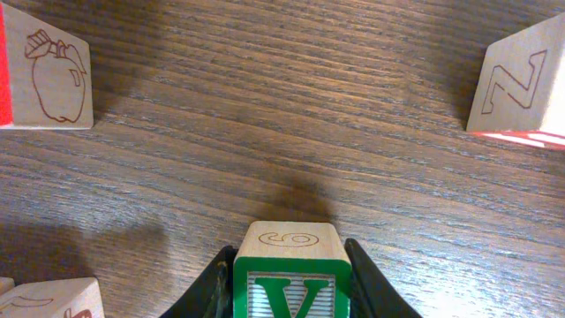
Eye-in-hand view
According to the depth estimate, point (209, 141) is 4 inches from the camera.
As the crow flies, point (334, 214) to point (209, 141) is 2 inches.
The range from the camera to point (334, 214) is 4 inches.
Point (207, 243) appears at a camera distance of 4 inches.
